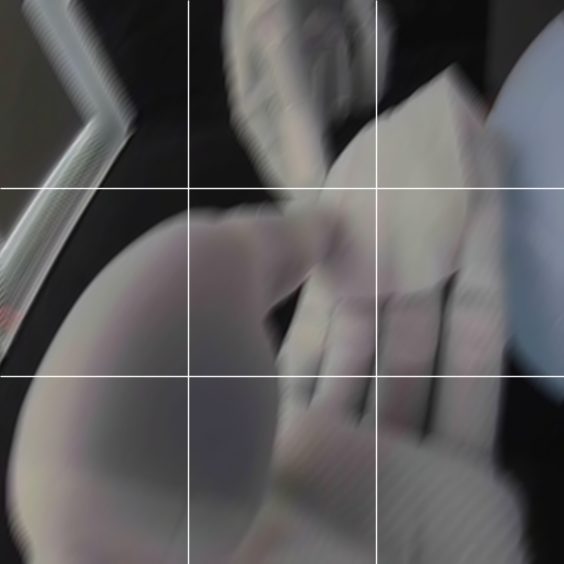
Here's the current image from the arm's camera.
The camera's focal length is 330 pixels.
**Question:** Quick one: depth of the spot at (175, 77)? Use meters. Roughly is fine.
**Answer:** 1.3

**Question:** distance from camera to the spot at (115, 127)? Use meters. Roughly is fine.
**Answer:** 1.4

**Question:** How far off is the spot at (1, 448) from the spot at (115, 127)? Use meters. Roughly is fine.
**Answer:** 1.3

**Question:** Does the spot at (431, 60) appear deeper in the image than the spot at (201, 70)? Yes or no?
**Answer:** No.

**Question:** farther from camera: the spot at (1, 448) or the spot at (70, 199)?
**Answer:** spot at (70, 199)

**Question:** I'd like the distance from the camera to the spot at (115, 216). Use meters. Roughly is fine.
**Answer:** 1.2

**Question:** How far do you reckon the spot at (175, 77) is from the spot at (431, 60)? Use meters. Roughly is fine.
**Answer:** 1.1

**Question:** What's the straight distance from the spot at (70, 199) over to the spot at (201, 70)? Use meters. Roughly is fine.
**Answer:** 0.8

